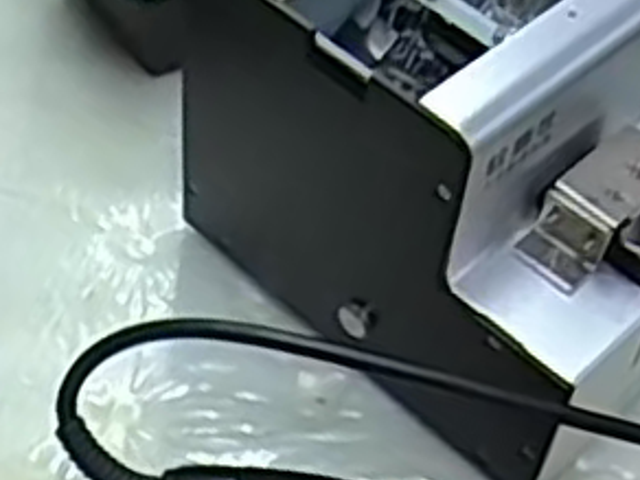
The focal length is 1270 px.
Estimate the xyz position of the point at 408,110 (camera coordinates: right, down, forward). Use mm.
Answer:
(26, -39, 378)

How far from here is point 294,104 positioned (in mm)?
424

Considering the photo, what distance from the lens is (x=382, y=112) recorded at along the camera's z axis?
0.390 m

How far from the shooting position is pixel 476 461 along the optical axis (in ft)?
1.497

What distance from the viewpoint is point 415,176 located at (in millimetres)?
394

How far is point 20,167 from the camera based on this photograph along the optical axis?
543mm

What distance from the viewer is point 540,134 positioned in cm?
40.1

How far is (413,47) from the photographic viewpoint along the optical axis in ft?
1.606

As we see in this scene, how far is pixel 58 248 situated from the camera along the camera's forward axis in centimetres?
51.3

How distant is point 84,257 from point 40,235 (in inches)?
0.80

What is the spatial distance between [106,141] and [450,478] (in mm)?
217

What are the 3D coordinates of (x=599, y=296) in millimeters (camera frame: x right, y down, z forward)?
(92, 19, 416)

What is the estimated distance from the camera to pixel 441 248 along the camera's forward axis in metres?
0.403

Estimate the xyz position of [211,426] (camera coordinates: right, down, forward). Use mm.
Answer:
(-40, 68, 466)
